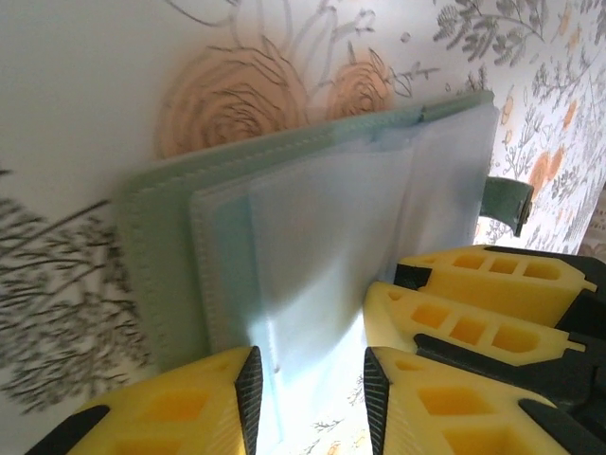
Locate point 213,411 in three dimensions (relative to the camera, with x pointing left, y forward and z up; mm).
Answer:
(15, 61, -31)

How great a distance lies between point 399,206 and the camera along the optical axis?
130mm

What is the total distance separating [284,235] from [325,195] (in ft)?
0.054

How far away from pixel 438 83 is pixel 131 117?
0.362 ft

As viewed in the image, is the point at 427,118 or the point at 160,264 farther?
the point at 427,118

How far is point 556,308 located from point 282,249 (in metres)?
0.088

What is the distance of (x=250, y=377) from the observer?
0.080 meters

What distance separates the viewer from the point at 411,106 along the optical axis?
12.5 cm

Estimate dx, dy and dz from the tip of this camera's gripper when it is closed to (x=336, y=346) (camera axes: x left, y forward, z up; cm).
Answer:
(-0.9, 3.8, -0.8)

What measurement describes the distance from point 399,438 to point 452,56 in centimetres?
12.9

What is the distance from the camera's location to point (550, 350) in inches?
3.53

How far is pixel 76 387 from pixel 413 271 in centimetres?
11.1

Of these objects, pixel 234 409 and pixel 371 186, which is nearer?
pixel 234 409

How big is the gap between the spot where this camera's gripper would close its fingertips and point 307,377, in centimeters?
3.4

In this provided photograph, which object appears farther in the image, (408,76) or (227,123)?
(408,76)

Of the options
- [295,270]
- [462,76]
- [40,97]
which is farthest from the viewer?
[462,76]

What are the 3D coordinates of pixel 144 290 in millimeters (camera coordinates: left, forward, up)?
(34, 78, -13)

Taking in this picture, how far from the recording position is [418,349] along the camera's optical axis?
0.324ft

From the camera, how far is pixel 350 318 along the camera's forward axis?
133 millimetres

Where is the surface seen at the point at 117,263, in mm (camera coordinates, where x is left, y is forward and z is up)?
(38, 74, -7)

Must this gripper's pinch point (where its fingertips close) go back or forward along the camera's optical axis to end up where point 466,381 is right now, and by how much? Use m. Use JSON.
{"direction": "back", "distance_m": 0.024}

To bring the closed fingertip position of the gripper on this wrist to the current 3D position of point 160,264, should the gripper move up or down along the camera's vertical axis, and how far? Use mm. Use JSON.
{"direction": "up", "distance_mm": 27}

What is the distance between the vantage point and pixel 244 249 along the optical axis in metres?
0.087

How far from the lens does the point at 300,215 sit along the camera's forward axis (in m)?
0.096

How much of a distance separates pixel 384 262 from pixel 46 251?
0.344 feet

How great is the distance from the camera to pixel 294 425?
133mm

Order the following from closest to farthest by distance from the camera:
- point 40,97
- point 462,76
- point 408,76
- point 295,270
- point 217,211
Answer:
point 40,97 → point 217,211 → point 295,270 → point 408,76 → point 462,76
